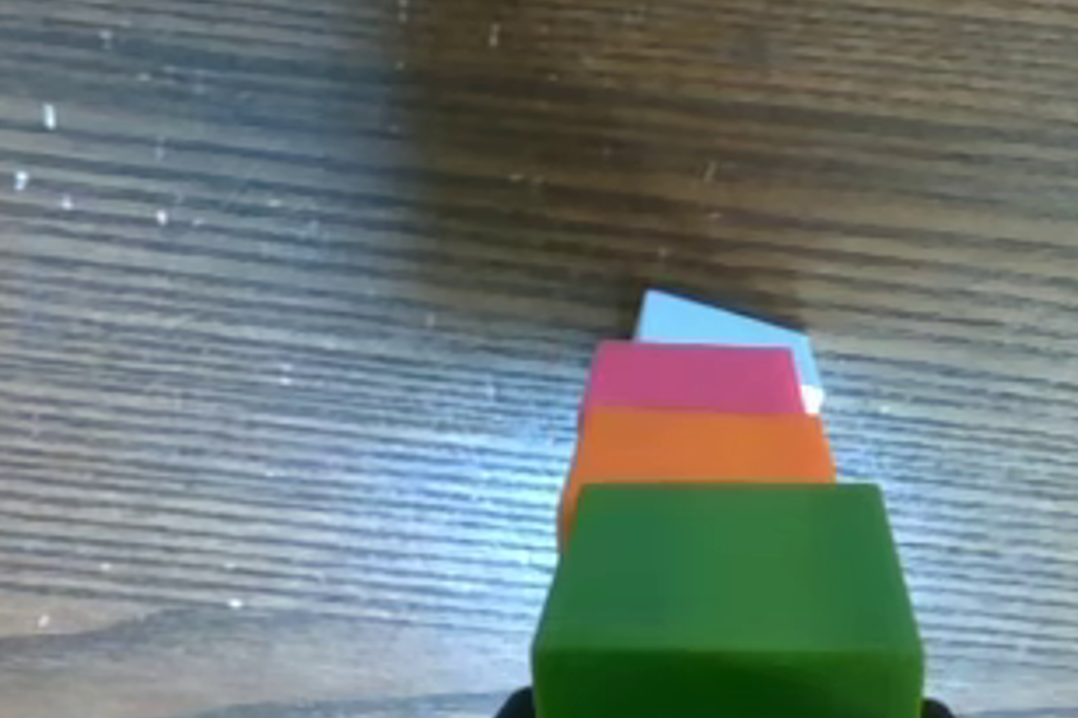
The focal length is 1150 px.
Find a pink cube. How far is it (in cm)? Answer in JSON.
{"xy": [652, 376], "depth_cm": 13.2}
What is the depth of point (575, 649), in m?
0.07
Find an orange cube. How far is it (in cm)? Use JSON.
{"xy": [642, 446], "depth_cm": 11.4}
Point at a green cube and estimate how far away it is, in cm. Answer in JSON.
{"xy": [729, 639], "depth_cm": 7.5}
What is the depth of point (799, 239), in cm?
17.3
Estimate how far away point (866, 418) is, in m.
0.18
